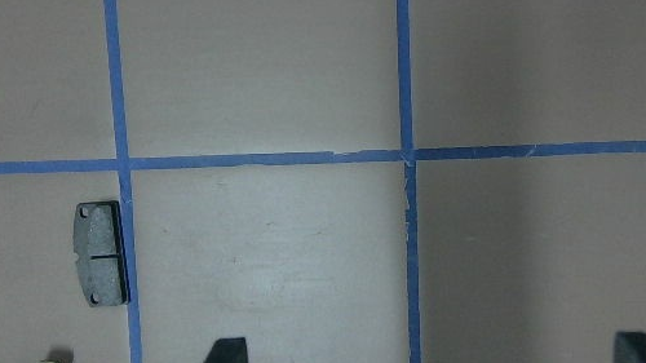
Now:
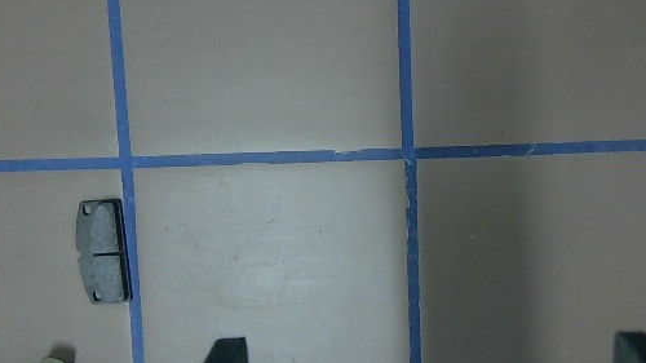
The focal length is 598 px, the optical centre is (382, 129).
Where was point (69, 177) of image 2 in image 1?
[66, 179]
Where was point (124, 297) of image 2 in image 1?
[122, 300]
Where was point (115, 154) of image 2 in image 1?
[112, 156]
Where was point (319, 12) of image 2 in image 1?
[318, 12]
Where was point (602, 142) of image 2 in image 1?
[603, 143]
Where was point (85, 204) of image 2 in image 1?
[83, 206]
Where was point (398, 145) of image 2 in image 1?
[397, 146]
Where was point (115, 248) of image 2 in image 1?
[113, 251]
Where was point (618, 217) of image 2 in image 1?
[618, 219]
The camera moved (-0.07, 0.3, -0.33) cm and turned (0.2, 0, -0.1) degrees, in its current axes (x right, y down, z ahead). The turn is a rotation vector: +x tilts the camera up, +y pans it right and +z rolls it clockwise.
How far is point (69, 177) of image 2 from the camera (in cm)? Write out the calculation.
Match in image 1: (66, 179)
Lens distortion: small
With the camera's turn undone = (66, 179) rotated by (-0.2, 0, 0.1) degrees = (66, 181)
Shift in y = 181 - 177 = 4 px, too small to triangulate
Depth by eye ~ 50.8 cm
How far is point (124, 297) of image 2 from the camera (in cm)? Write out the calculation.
Match in image 1: (122, 300)
Lens distortion: small
With the camera's turn undone = (122, 300) rotated by (-0.2, 0, 0.1) degrees = (121, 302)
Shift in y = 302 - 297 = 5 px, too small to triangulate
Depth by eye ~ 51.0 cm
